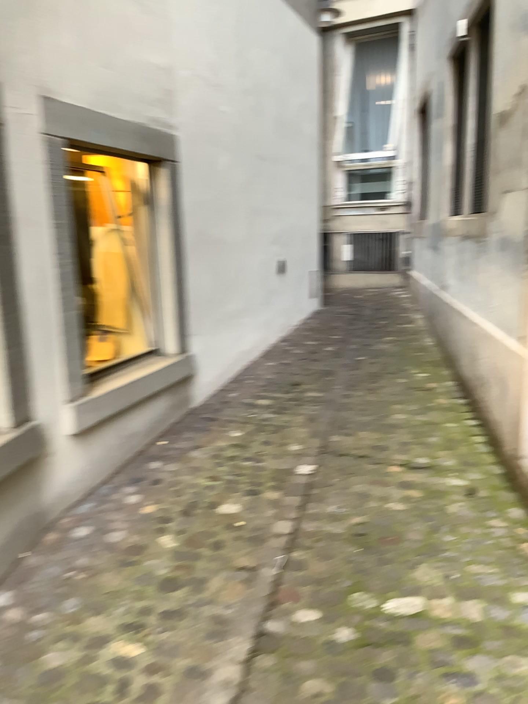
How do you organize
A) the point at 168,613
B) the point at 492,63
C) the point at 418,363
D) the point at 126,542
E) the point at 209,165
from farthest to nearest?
1. the point at 418,363
2. the point at 209,165
3. the point at 492,63
4. the point at 126,542
5. the point at 168,613

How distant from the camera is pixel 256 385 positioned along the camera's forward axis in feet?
13.9

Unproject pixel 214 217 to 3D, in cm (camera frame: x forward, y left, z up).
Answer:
(428, 35, 92)

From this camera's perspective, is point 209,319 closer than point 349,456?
No

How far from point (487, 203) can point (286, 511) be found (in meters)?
1.88

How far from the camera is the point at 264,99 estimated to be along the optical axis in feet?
16.1

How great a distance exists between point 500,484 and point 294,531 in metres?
1.05

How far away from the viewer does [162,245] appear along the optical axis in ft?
11.9

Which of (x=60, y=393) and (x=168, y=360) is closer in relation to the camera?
(x=60, y=393)

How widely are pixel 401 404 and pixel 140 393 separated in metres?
1.68

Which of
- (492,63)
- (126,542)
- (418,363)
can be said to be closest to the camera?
(126,542)

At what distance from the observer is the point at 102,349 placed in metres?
3.60

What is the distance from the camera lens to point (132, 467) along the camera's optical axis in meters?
3.04

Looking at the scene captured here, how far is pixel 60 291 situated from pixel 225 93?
7.86 feet

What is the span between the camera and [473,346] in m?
3.25

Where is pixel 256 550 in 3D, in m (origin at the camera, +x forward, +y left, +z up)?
(2.36, 0.03, -0.83)

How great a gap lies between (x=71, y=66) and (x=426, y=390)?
2907 millimetres

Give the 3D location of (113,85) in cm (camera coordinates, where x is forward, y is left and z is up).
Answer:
(293, 75, 129)

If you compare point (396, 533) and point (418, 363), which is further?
point (418, 363)

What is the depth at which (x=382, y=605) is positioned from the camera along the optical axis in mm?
2033

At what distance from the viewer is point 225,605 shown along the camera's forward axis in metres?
2.06

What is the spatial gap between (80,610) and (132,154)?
2.30 m

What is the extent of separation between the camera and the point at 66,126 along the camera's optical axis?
2.61 m
